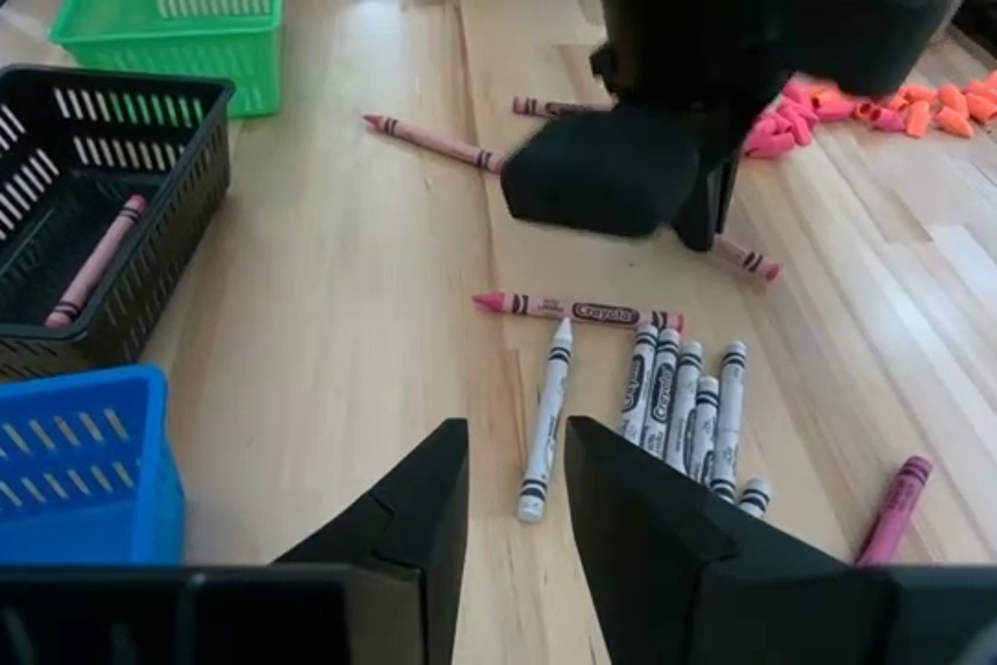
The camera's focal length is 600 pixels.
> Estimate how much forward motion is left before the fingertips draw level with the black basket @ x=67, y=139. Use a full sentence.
The fingertips would come level with the black basket @ x=67, y=139 after a forward move of 219 mm.
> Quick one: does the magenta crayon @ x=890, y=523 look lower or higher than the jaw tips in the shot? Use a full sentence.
The magenta crayon @ x=890, y=523 is lower in the shot.
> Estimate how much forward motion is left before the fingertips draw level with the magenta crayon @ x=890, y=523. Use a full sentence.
The fingertips would come level with the magenta crayon @ x=890, y=523 after a forward move of 75 mm.
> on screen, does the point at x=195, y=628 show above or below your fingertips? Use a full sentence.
The point at x=195, y=628 appears below the fingertips in the camera image.
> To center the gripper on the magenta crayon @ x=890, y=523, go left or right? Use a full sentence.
Aligning the TCP with the magenta crayon @ x=890, y=523 requires a shift to the right.
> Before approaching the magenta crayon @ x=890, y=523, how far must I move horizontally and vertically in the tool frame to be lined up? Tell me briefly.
It's 137 mm to the right and 78 mm down.
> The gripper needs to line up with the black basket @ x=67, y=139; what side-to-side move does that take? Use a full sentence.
The lateral shift required before the jaws line up with the black basket @ x=67, y=139 is 212 mm to the left.
